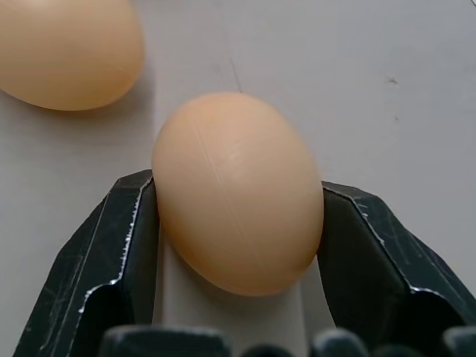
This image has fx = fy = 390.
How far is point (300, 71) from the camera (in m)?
0.134
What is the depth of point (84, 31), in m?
0.083
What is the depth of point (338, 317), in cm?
8.0
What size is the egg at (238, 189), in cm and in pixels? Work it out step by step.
Physical size ≈ 4.7 cm
Edges: (225, 93), (254, 295)
Apparent size = sqrt((254 - 225)^2 + (295 - 93)^2) = 204 px
